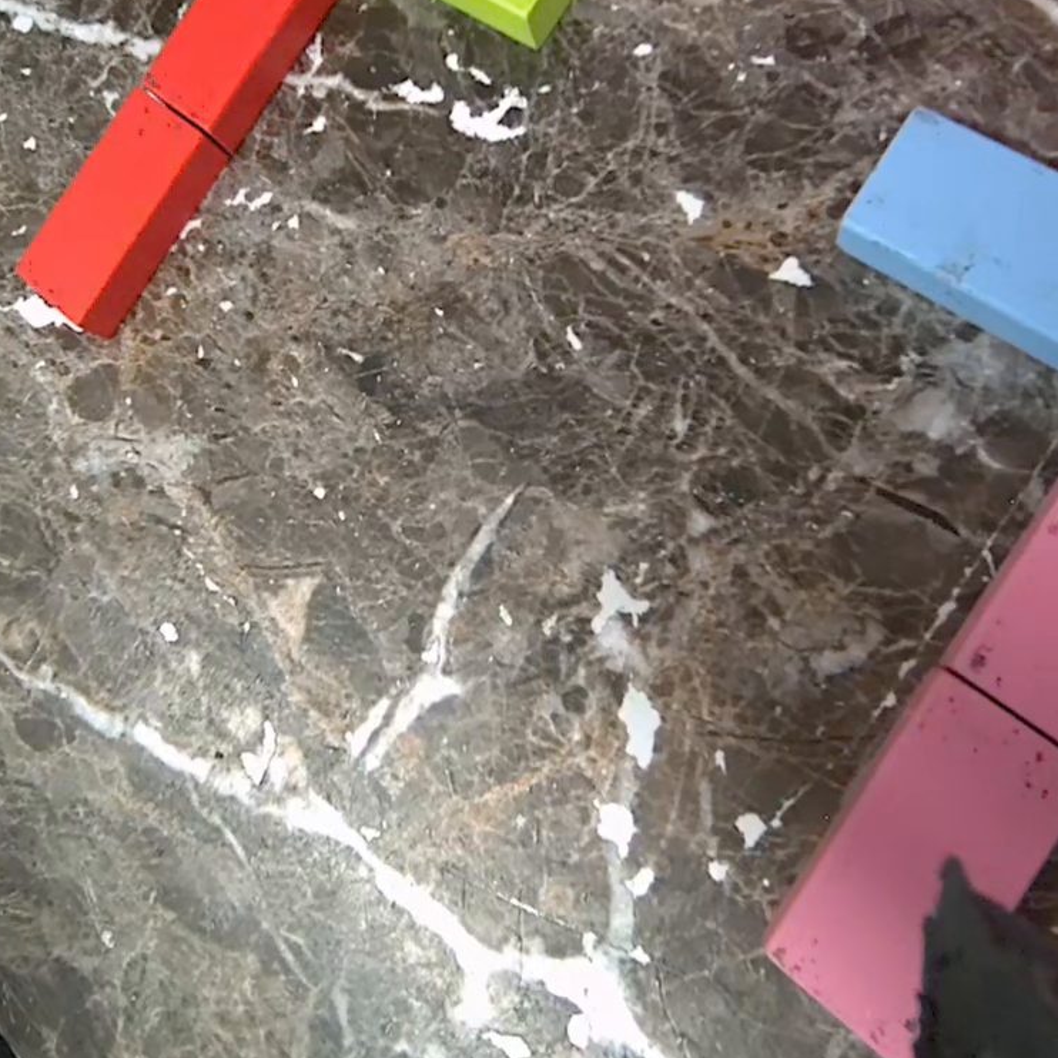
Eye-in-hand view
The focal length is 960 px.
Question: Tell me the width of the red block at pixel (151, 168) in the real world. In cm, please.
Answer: 3.4 centimetres

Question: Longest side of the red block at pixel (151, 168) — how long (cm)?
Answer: 6.0 centimetres

